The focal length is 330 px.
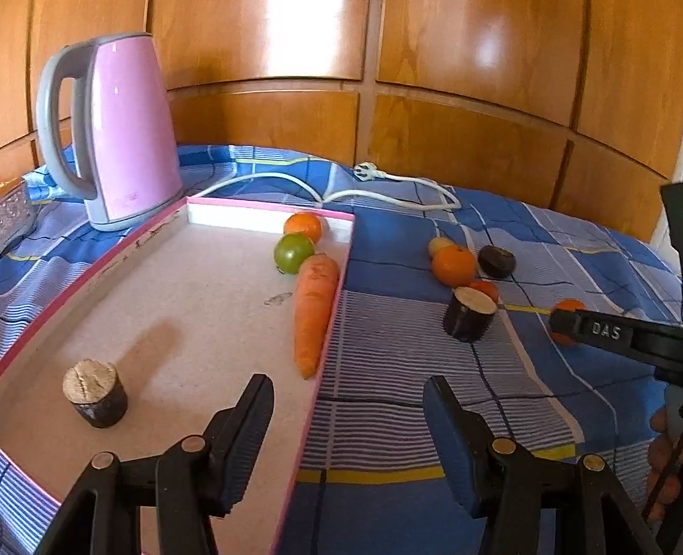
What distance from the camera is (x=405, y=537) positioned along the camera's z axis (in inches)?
4.02

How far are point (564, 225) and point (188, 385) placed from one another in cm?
56.8

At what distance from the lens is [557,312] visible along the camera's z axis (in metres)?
0.205

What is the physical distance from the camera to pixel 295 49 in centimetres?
41.2

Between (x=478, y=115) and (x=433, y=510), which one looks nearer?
(x=433, y=510)

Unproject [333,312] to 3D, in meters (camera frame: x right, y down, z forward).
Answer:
(-0.005, 0.019, 0.180)

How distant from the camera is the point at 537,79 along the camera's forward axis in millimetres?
406

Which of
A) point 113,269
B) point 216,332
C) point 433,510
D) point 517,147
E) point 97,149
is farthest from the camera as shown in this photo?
point 517,147

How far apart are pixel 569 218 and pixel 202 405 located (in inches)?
24.64

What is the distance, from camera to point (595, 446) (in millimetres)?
133

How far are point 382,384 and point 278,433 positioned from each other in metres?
0.066

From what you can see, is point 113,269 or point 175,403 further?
point 113,269

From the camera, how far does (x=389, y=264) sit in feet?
0.971

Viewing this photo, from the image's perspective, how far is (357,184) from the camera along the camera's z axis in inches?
18.20

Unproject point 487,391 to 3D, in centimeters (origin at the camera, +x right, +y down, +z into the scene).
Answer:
(8.9, 6.9, 17.5)

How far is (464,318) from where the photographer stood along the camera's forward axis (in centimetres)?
21.0

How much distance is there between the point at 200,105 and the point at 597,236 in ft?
2.362

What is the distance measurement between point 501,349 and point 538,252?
0.213 m

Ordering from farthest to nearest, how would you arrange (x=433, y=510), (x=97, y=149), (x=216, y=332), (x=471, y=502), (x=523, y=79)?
(x=523, y=79)
(x=97, y=149)
(x=216, y=332)
(x=433, y=510)
(x=471, y=502)

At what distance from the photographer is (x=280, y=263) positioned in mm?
250

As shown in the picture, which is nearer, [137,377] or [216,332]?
[137,377]

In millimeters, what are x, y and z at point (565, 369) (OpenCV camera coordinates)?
(167, 66, 193)

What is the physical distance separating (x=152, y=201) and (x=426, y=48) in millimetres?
450
